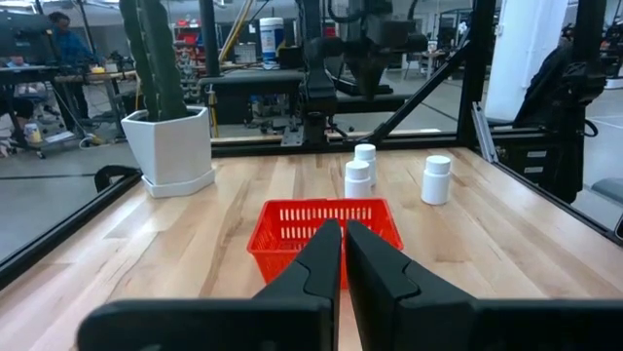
For the surface at 168,181 versus the surface at 62,51, closer to the camera is the surface at 168,181.
Relative to the camera, the surface at 153,256 sits at a depth of 0.41 metres.
The additional distance from the camera to the surface at 42,31, beyond the surface at 350,117, is 1.99 metres.
